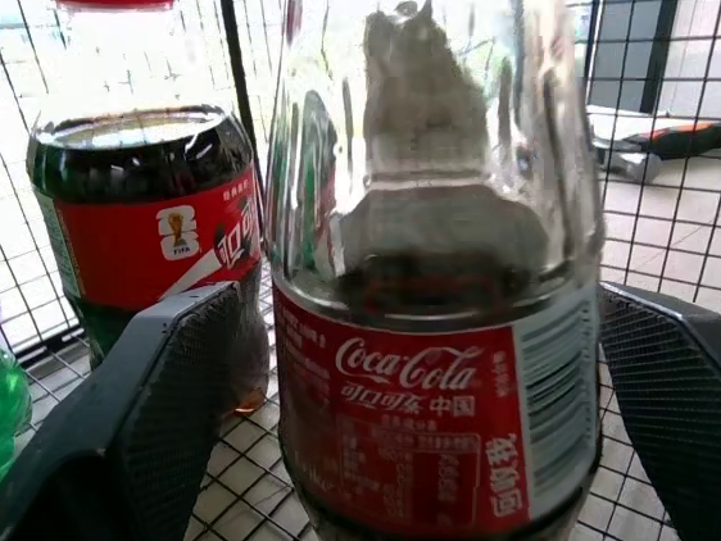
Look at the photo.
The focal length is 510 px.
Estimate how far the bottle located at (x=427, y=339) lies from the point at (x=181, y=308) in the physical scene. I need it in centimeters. 4.0
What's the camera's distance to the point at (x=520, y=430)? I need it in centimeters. 6.4
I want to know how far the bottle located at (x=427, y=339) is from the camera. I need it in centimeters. 6.1
